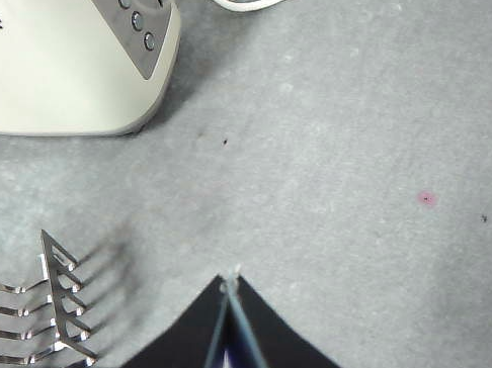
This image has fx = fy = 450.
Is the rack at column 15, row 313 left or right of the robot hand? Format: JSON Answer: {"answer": "left"}
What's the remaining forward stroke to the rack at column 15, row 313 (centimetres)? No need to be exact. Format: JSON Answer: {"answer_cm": 19}
